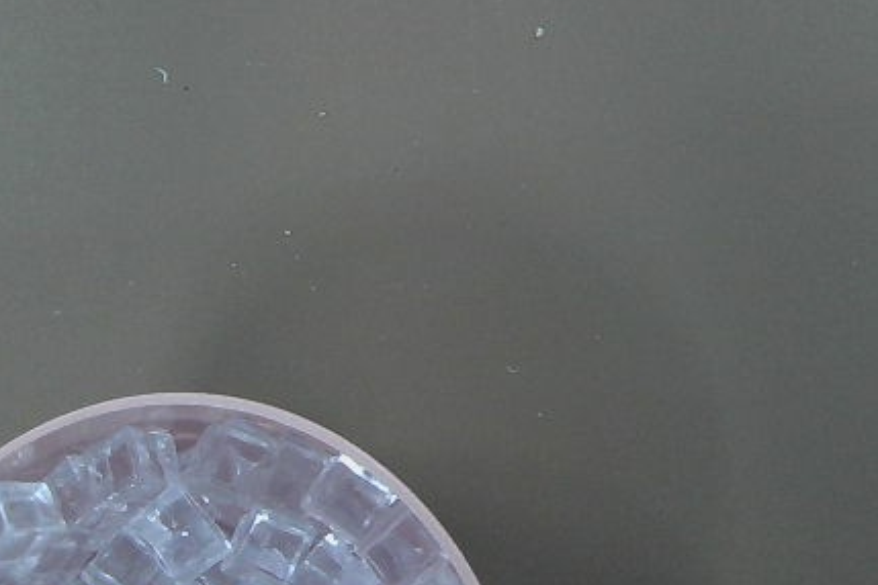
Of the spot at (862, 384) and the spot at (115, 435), the spot at (862, 384) is lower.
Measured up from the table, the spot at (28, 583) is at 6.9 centimeters.
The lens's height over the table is 36.5 centimeters.
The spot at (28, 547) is 7.8 centimeters above the table.
